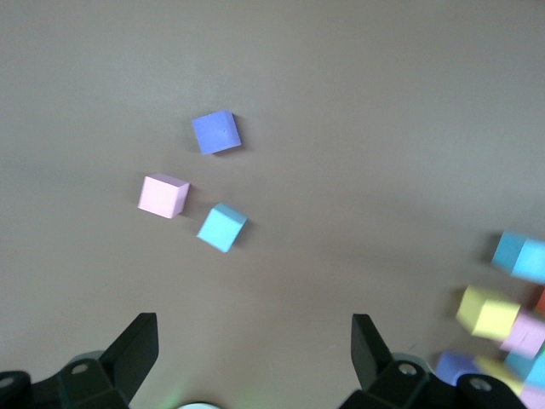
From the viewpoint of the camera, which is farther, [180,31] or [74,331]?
[74,331]

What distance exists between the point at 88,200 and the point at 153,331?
0.60 metres

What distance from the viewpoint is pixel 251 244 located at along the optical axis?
2.125 ft

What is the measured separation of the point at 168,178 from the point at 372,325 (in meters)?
0.53

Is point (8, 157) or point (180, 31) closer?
point (180, 31)

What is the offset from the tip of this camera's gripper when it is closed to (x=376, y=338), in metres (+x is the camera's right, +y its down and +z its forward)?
(0.049, -0.013, -0.039)

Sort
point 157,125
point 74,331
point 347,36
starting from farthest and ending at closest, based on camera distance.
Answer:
point 74,331 > point 157,125 > point 347,36

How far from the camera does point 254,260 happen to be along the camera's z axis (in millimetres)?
654

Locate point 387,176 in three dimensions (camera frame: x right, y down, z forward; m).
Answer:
(0.206, -0.057, 0.603)

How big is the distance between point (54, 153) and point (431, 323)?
0.81m

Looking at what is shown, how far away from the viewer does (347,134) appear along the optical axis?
1.947 ft

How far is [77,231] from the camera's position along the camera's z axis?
66.7cm

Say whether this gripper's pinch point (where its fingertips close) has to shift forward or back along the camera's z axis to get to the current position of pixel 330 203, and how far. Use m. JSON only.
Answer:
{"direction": "forward", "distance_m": 0.456}

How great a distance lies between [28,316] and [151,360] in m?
0.76

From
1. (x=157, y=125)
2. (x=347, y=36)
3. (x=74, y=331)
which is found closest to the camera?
(x=347, y=36)

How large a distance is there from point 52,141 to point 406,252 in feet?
2.35

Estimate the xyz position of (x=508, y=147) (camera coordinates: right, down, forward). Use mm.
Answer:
(414, -107, 579)

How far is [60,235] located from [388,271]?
0.67 m

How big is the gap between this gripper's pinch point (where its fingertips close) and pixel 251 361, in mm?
597

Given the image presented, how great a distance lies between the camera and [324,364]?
0.69m

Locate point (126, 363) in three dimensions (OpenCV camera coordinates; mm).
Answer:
(-55, 57, 120)

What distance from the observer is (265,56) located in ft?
1.90

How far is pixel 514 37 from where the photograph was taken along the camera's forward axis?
0.55m

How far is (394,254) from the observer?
0.63 meters

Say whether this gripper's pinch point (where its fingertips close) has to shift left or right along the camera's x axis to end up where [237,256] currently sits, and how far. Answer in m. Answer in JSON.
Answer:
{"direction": "left", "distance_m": 0.065}

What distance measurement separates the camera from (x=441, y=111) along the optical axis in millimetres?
575
